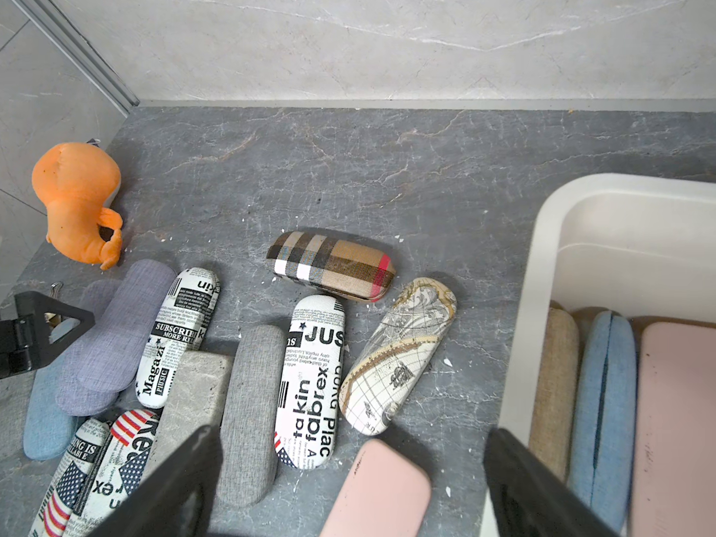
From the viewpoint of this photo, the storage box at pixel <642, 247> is 215 mm away.
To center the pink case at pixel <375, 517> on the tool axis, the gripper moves 14 mm to the right and 212 mm down.
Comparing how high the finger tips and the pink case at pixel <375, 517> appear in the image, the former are higher.
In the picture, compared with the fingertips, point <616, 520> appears lower.
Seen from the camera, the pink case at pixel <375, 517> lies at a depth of 269 mm.
